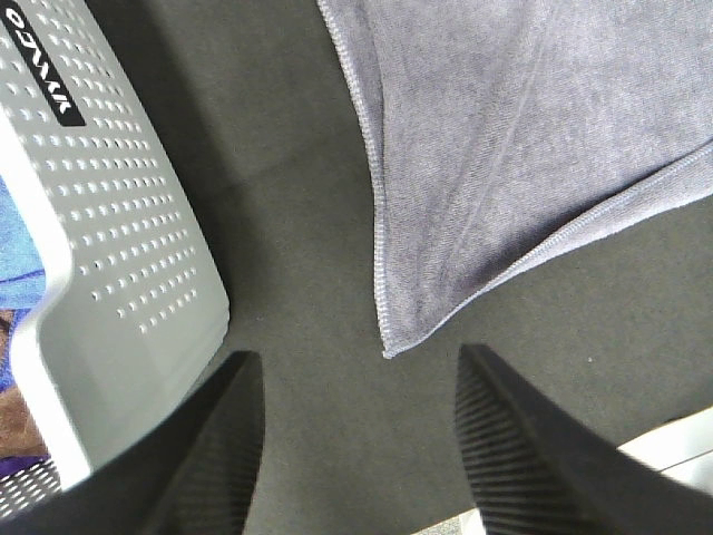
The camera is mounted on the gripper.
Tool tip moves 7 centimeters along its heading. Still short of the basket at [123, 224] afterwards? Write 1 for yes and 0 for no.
1
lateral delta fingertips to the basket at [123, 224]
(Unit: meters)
About 0.099 meters to the left, I think.
